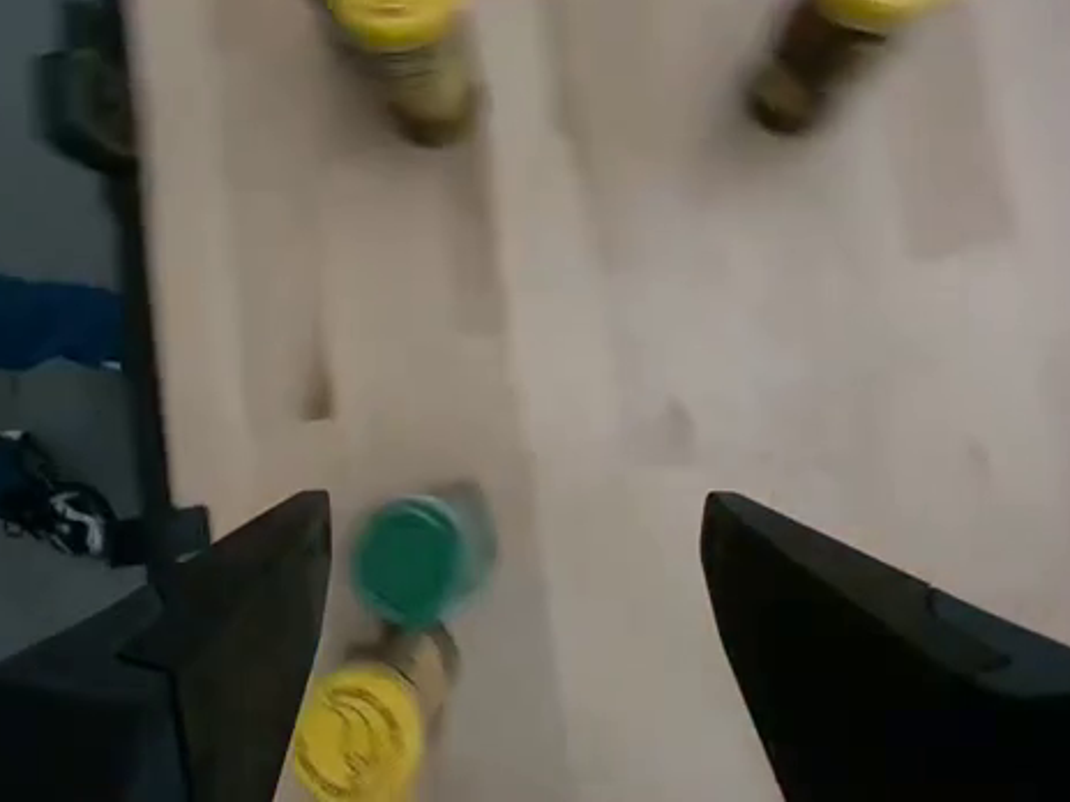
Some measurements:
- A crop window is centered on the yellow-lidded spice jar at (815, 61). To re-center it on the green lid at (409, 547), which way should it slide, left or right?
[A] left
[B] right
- [A]
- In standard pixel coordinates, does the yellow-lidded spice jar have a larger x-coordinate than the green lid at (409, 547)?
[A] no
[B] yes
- [B]
